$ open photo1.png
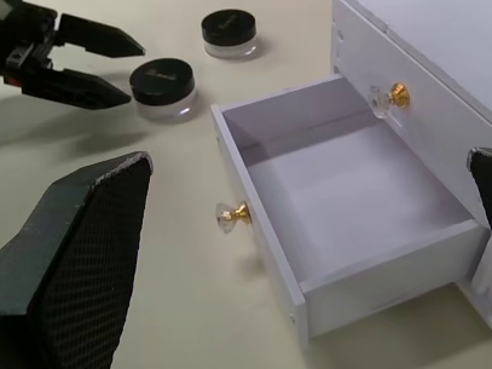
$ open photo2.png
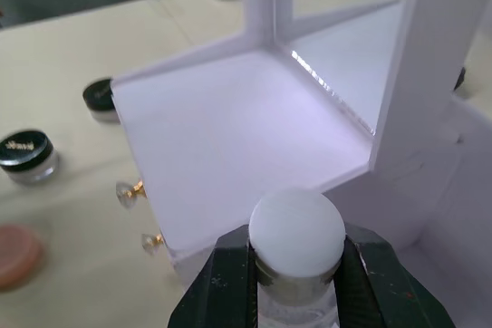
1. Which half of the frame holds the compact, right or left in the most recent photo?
left
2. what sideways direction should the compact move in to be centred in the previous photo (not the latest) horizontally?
right
